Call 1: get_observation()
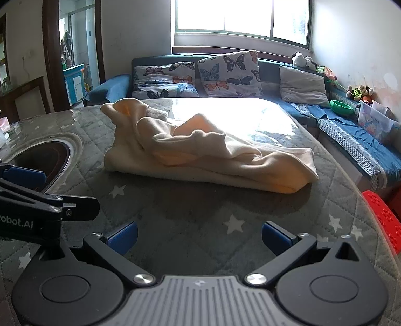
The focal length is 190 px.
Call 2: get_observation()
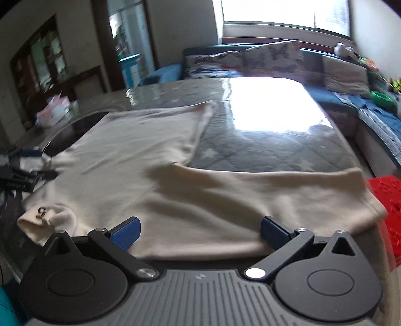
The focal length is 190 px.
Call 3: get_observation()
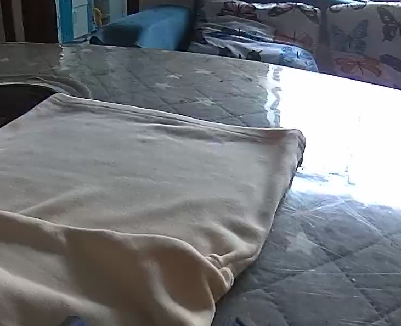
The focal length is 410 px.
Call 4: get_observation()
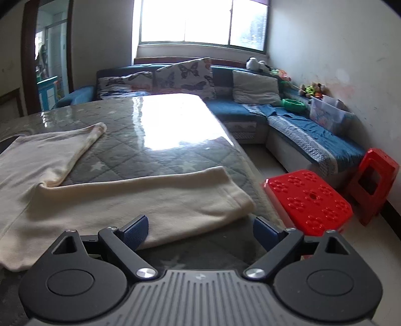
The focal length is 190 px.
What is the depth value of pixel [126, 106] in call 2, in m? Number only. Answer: 0.47
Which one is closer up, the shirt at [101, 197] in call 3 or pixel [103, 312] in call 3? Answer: pixel [103, 312] in call 3
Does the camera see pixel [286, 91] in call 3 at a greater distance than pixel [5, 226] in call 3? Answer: yes
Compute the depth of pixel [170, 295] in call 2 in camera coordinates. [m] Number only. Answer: 0.04
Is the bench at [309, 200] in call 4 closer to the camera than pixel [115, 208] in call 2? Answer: no
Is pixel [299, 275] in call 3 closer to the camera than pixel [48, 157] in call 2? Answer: yes
